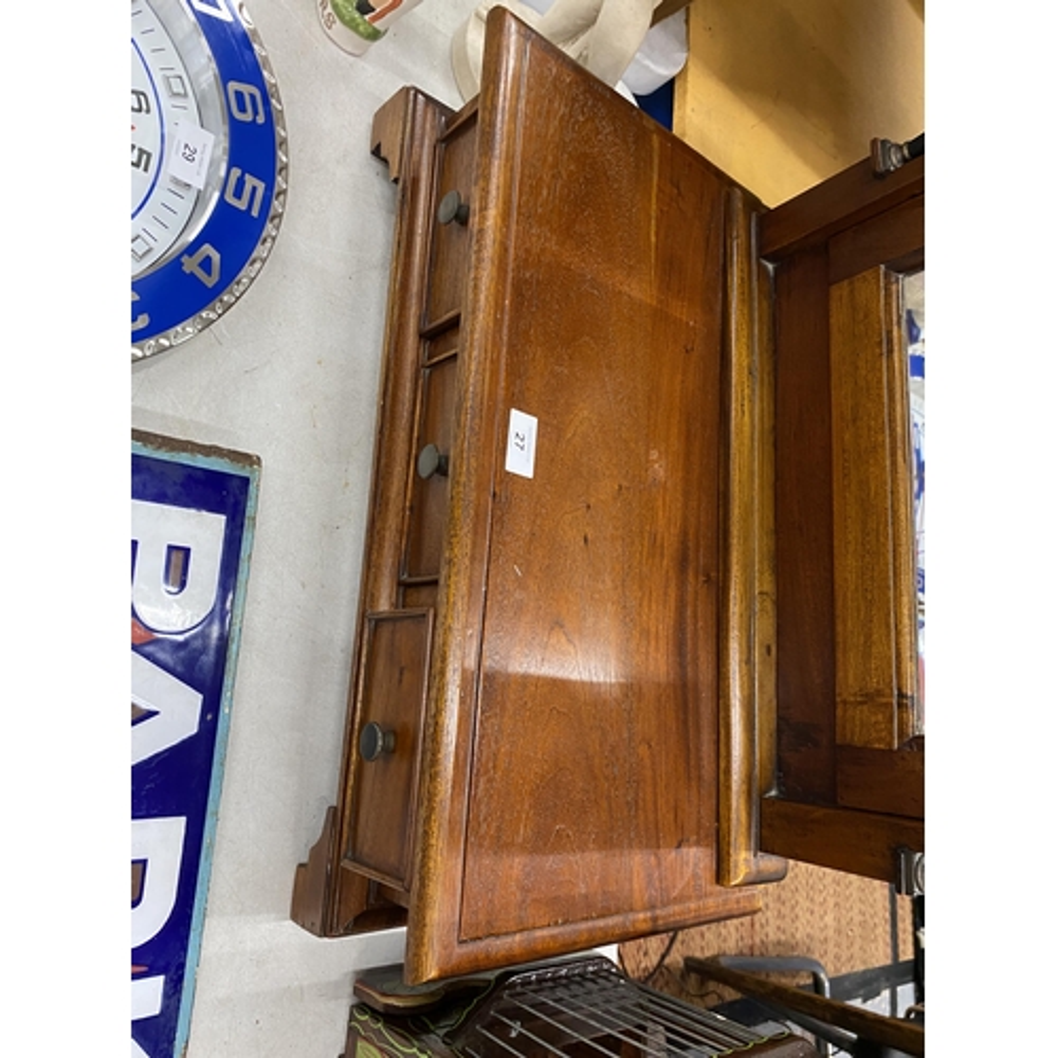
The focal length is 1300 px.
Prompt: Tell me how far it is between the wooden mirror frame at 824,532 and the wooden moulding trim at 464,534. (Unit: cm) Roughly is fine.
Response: 31 centimetres

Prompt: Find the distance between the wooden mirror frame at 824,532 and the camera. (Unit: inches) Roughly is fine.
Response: 39 inches

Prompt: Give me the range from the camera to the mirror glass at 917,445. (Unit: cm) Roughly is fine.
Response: 96 centimetres

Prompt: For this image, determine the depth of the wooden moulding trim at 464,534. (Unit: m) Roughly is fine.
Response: 0.83 metres

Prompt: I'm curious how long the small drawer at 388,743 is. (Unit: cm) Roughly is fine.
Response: 18 centimetres

